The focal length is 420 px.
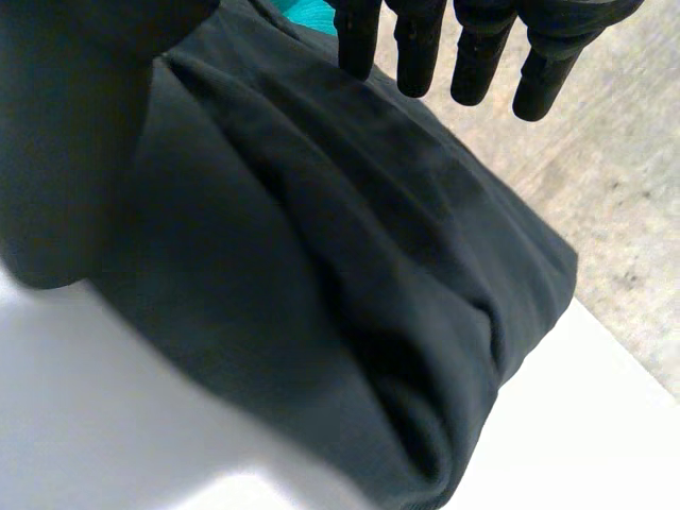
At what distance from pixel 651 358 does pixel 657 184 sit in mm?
241

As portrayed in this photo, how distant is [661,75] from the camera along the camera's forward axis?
57.0cm

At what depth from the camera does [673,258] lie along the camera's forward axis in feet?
1.84

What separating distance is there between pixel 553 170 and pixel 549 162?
0.57 inches

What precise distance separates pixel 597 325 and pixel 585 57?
0.40m

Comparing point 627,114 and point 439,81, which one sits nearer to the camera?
point 627,114

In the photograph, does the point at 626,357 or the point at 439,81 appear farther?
the point at 439,81

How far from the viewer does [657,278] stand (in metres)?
0.57

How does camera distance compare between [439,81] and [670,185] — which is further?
[439,81]

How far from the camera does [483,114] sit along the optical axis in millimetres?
706

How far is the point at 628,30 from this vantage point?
0.59 meters

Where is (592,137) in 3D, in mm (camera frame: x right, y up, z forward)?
(379, 169, 615)

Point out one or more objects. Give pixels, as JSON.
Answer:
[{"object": "dark garment", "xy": [319, 287]}]

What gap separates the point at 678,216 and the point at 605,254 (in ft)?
0.32

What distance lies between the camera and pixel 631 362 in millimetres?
534

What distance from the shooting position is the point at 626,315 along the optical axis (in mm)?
589

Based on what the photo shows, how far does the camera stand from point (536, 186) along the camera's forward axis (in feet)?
2.16

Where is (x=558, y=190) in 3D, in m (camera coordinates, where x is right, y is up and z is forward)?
(0.342, 0.094, 0.640)
